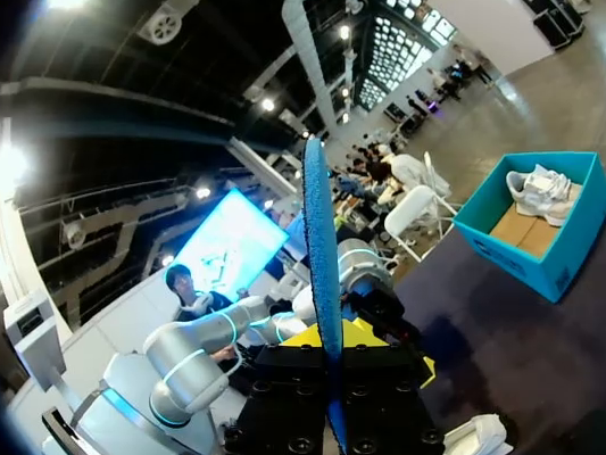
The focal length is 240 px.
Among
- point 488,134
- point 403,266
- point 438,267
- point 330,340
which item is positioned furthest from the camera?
point 488,134

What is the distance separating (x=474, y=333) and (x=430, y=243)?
84.83 inches

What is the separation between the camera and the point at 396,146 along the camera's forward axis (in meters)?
6.320

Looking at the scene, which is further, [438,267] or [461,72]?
[461,72]

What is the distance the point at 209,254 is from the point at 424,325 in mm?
1735

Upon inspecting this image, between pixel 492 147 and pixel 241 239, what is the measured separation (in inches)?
126.23

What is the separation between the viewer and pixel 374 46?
5888 mm

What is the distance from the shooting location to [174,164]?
17.902 ft

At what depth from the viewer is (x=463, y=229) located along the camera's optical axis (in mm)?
529

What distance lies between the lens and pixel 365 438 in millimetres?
45

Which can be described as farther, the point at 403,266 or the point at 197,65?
the point at 197,65

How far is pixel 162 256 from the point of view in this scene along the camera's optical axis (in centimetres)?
592.0

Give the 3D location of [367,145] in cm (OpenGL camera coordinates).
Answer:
(184.8, 243.9, -655.3)

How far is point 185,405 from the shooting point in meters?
0.343

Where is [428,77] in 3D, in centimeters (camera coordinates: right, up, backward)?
(360.6, 462.8, -550.0)

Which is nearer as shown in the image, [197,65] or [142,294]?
[142,294]

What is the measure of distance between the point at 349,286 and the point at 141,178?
601.7 cm

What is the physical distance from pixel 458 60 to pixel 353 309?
776.4 cm

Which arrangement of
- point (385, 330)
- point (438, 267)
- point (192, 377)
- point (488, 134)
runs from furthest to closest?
point (488, 134) → point (438, 267) → point (192, 377) → point (385, 330)

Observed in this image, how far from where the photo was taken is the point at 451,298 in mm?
558

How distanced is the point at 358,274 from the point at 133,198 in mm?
6156

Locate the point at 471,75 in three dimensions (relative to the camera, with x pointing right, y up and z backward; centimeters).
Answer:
(464.7, 451.9, -459.1)

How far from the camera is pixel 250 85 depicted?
18.188ft
